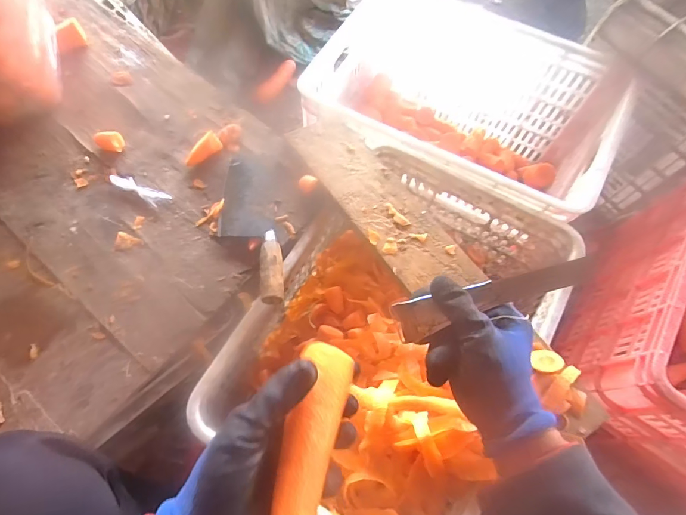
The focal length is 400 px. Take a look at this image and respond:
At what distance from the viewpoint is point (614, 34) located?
0.811 m

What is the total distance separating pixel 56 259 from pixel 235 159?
0.291m

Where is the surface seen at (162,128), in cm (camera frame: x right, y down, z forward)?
(-28.8, -20.3, 62.6)

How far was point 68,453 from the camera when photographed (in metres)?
0.352

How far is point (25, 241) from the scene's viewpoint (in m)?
0.520

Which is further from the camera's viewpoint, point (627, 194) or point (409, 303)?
point (627, 194)

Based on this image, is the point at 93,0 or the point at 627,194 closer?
the point at 93,0

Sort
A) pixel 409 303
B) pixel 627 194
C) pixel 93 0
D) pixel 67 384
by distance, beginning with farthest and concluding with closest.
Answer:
1. pixel 627 194
2. pixel 93 0
3. pixel 67 384
4. pixel 409 303

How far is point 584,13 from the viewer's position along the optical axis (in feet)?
4.047

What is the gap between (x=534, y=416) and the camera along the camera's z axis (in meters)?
0.319

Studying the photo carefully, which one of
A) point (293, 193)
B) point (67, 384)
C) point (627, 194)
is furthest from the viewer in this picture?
point (627, 194)

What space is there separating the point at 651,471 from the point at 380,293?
1.762ft

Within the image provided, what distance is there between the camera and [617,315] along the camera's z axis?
2.332ft

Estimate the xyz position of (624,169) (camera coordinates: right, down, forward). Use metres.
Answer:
(0.559, -0.174, 0.884)

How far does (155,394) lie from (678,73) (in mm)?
948

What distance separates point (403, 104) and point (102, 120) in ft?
2.309

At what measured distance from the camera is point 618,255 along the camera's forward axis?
34.69 inches

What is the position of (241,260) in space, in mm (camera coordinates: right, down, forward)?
(-142, 5, 548)

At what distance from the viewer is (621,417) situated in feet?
2.084

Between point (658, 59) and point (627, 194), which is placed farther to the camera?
point (627, 194)

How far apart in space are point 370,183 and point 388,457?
373 millimetres

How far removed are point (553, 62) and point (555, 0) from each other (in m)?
0.606

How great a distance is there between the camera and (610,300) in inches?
30.20
